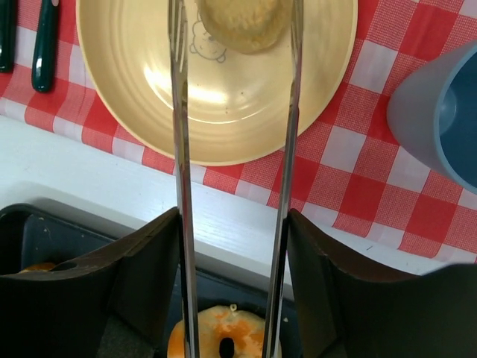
Prompt: Which side edge, left or right, would the red checked cloth at <358, 184> leave the frame through if it took the shortest horizontal path out?
Response: right

Prompt: To slide the black tray at <40, 236> toward the centre of the photo, which side of it should I push, left or right?
Response: left

